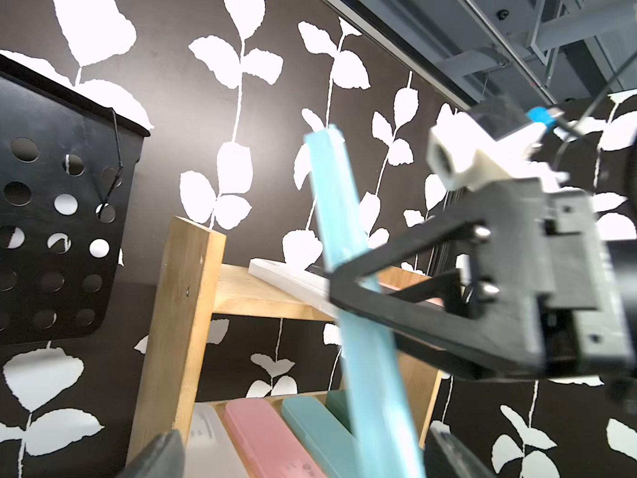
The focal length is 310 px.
Fingertips: closer than 59 cm to the teal case located at 329,443? Return a boolean.
Answer: True
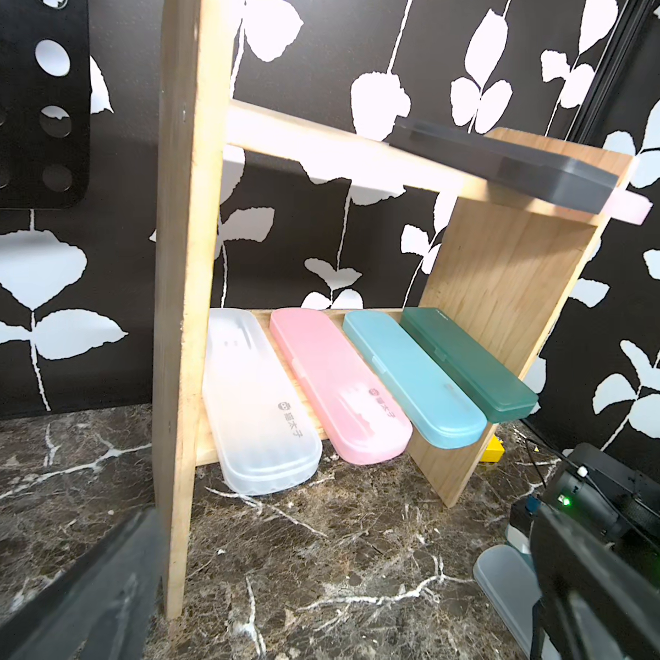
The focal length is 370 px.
Fingertips: closer than 81 cm to the teal case located at 499,392? Return a boolean.
Answer: True
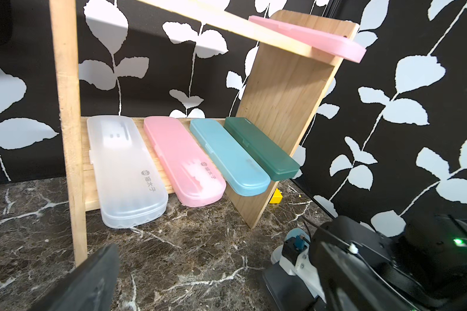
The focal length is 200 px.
Fingertips: closer than 20 cm to the teal case located at 271,157? Return a boolean.
Answer: False
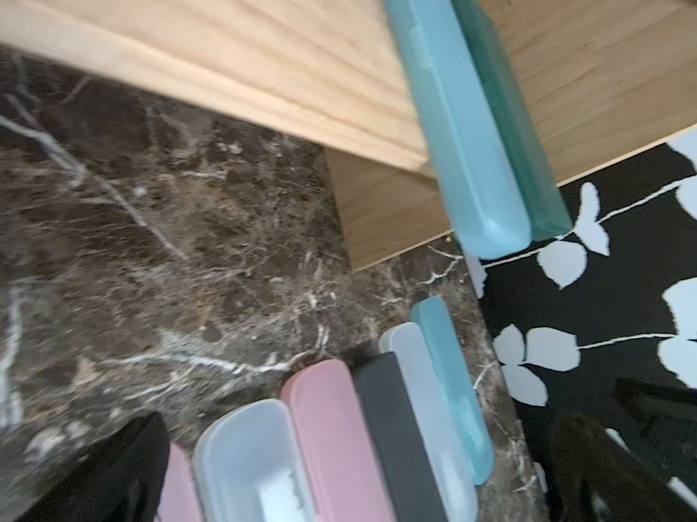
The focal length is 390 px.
Fingertips: closer than 10 cm to the black case located at 386,405? Return a boolean.
Answer: False
